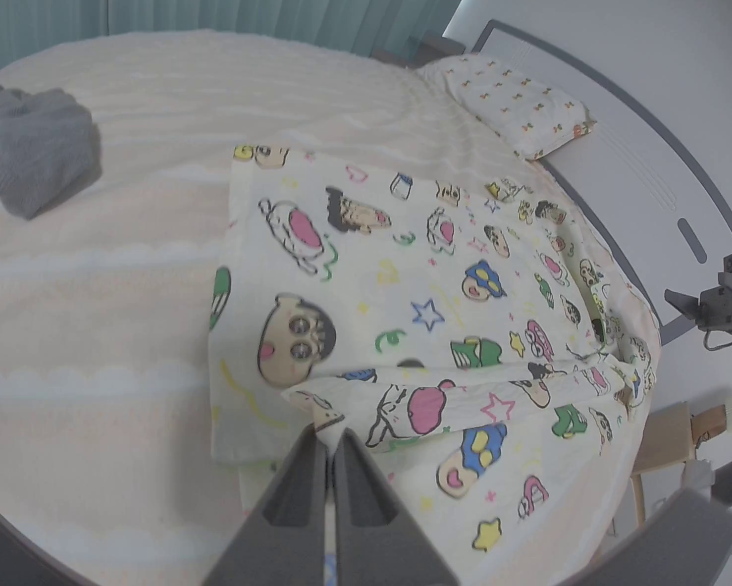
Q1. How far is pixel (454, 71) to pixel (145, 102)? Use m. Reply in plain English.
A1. The real-world distance between pixel (454, 71) and pixel (145, 102) is approximately 1.133 metres.

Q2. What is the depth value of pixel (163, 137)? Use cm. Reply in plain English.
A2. The distance from the camera to pixel (163, 137) is 17.3 centimetres.

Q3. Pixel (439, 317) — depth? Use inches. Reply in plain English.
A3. Pixel (439, 317) sits 7.0 inches from the camera.

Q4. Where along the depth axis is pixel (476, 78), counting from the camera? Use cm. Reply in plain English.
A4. Seen from the camera, pixel (476, 78) lies at a depth of 81.2 centimetres.

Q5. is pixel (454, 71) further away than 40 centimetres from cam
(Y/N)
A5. Y

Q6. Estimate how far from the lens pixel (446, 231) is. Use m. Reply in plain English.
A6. From the lens, pixel (446, 231) is about 0.246 metres away.

